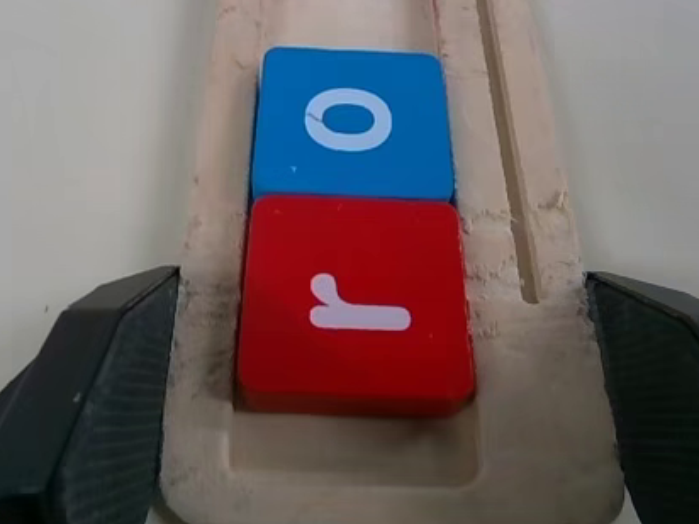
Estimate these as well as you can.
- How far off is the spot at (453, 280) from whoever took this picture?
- Close to 0.094 metres.
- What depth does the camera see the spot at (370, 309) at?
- 0.091 metres, roughly.
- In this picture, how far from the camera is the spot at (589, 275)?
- Somewhere near 0.102 metres.
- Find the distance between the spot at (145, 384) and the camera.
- 0.081 metres or so.
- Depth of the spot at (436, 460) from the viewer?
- 0.089 metres, roughly.
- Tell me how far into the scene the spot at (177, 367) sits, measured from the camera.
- Estimated at 0.095 metres.
